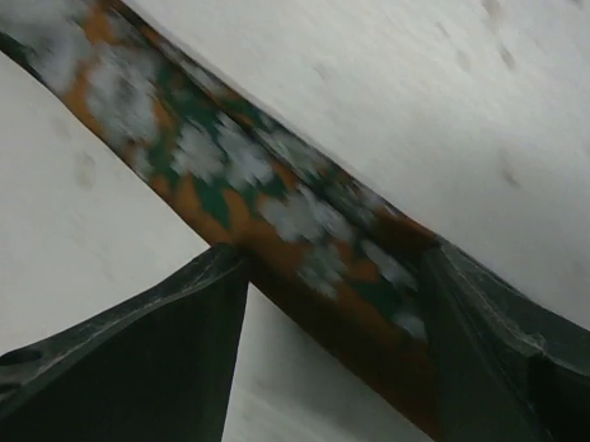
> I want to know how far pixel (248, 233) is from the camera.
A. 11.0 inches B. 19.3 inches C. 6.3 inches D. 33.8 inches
C.
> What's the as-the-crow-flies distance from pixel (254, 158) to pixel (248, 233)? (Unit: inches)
0.8 inches
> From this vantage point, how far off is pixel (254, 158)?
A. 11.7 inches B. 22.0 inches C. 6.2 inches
C.
